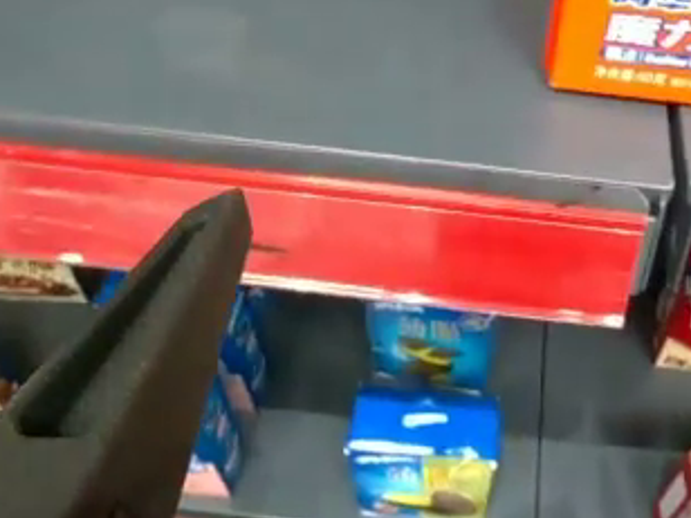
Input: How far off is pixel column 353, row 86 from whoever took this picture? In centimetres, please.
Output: around 25.3 centimetres
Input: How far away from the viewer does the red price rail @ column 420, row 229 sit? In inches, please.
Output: around 9.1 inches
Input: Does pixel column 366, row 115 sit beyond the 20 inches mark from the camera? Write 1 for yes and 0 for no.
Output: 0
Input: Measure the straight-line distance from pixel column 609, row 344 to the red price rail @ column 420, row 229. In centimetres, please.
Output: around 45.0 centimetres
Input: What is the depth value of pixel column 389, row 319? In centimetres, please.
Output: around 55.7 centimetres
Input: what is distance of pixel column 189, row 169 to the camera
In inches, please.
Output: around 9.4 inches
